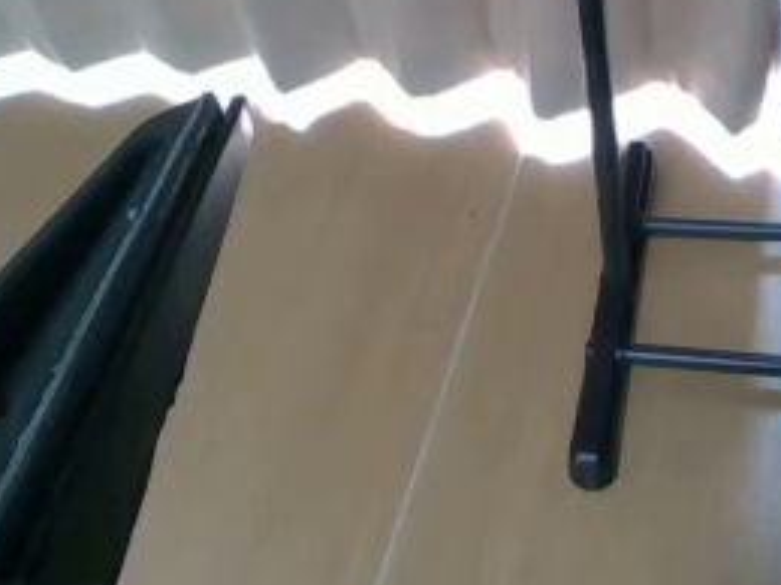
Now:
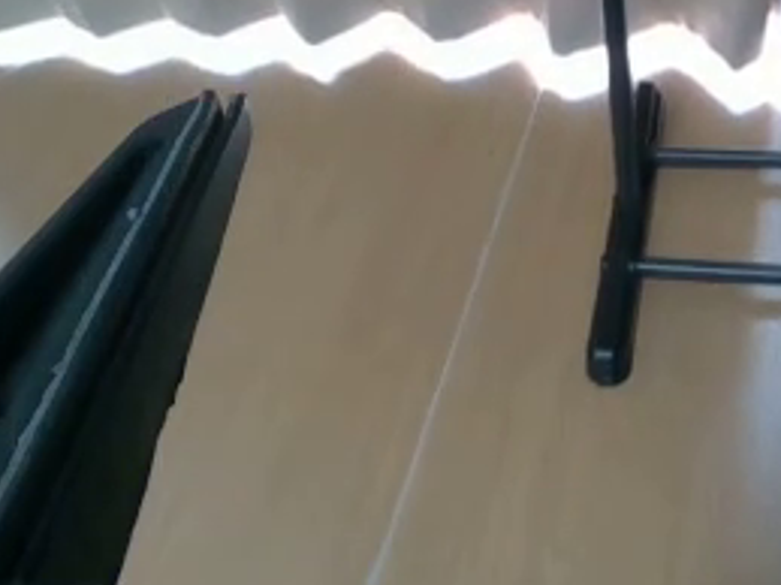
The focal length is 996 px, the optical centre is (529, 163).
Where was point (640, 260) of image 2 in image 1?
[628, 347]
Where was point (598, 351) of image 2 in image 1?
[581, 452]
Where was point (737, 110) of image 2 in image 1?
[733, 175]
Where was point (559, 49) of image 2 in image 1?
[541, 111]
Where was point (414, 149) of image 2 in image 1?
[390, 210]
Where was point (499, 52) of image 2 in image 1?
[478, 109]
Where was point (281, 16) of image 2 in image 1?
[254, 57]
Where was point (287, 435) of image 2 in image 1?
[245, 536]
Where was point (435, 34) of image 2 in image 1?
[411, 87]
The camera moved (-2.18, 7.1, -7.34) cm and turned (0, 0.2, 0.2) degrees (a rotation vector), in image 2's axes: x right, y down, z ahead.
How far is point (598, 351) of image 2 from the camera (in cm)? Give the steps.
Same point in image 1: (581, 452)
Lens distortion: small
Without the rotation = (581, 452) rotated by (0, -0.2, -0.2) degrees = (579, 452)
Shift in y = 452 − 351 = 101 px
Pixels from centre = 452 − 163 = 289 px
Depth = (focal length × move down − pixels from centre × move ahead) ÷ shift = (996 × 7.1 − 289 × (-7.34)) ÷ 101 = (7071.6 − (-2121.26)) ÷ 101 = 9192.86 ÷ 101 = 91.0 cm
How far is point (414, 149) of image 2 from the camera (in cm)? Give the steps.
Same point in image 1: (390, 210)
Lens distortion: small
Without the rotation = (390, 210) rotated by (0, -0.2, -0.2) degrees = (387, 211)
Shift in y = 211 − 149 = 62 px
Pixels from centre = 211 − 163 = 48 px
Depth = (focal length × move down − pixels from centre × move ahead) ÷ shift = (996 × 7.1 − 48 × (-7.34)) ÷ 62 = (7071.6 − (-352.32)) ÷ 62 = 7423.92 ÷ 62 = 119.7 cm
